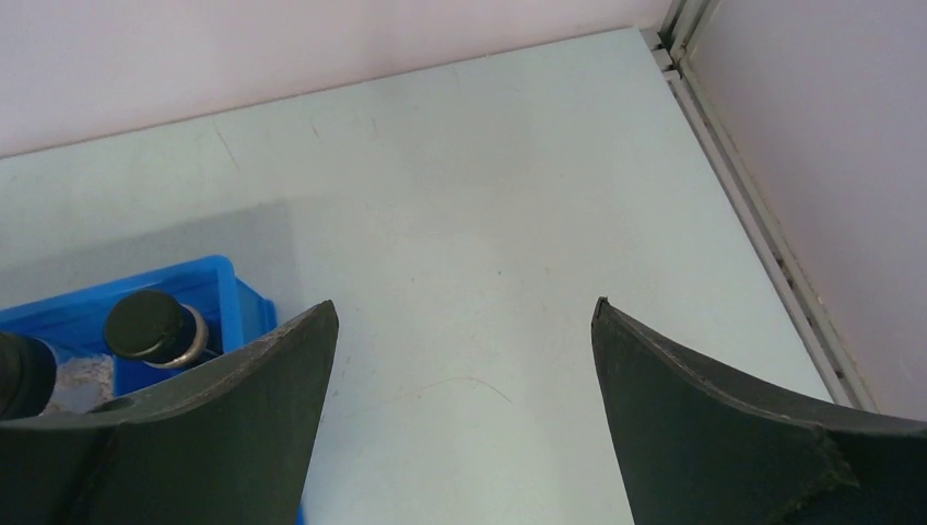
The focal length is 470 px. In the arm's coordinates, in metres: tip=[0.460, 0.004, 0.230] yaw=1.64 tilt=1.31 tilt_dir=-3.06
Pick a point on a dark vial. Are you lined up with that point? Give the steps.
Dark vial: at (155, 328)
Going straight down, the gripper lands at: (476, 404)
Offset right in the picture ≈ -0.176 m
Offset up in the picture ≈ 0.026 m
Picture right, in the arm's axes = (cos(yaw), sin(yaw)) = (cos(1.64), sin(1.64)) = (-0.069, 0.998)
Picture up, in the arm's axes = (-sin(yaw), cos(yaw)) = (-0.998, -0.069)
Move = offset right × picture right + offset up × picture up = -0.176 × (-0.069, 0.998) + 0.026 × (-0.998, -0.069) = (-0.014, -0.177) m
Goal = tip + move = (0.460, 0.004) + (-0.014, -0.177) = (0.446, -0.173) m
Distance to move = √((-0.014)² + (-0.177)²) = 0.178 m
Lined up (within 0.02 m)? 0.178 ≥ 0.02, so no
